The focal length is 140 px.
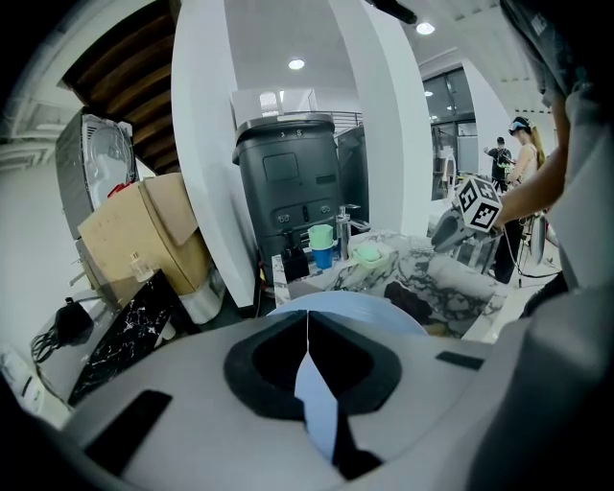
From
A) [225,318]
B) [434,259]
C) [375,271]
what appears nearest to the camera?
[434,259]

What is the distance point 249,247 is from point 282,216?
0.507 m

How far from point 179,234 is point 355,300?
0.587 meters

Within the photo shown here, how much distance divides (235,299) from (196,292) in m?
0.282

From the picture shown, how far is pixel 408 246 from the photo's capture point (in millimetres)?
414

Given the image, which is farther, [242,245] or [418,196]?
[242,245]

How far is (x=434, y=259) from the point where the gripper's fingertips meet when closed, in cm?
40.9

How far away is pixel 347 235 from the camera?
0.413 m

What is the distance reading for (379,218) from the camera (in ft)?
2.282

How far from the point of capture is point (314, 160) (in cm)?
66.7

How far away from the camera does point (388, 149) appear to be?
495mm

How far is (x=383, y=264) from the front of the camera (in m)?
0.399

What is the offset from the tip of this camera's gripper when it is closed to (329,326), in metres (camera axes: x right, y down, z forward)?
(0.006, -0.004, -0.032)

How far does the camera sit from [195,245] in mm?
563

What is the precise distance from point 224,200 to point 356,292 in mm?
792

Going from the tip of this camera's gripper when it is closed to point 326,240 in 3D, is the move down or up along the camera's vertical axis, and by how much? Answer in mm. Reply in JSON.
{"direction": "up", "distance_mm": 61}

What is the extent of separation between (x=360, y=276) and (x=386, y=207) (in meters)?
0.388

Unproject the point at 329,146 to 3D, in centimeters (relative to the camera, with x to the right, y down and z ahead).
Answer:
(12.1, -50.9, 67.3)

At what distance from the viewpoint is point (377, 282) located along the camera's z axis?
1.583 ft

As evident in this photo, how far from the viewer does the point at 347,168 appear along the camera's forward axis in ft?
3.207

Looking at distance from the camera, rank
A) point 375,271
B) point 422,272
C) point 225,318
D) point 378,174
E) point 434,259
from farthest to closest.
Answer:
point 225,318 → point 378,174 → point 375,271 → point 422,272 → point 434,259

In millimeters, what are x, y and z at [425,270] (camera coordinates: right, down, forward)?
(356, 84, 358)

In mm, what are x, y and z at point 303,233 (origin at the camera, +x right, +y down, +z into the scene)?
(-15, -52, 784)

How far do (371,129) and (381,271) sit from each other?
63.2 cm

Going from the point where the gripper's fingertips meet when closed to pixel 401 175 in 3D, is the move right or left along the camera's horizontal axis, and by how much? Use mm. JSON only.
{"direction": "right", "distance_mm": 364}

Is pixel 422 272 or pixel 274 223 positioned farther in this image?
pixel 274 223

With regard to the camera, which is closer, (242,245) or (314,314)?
(314,314)
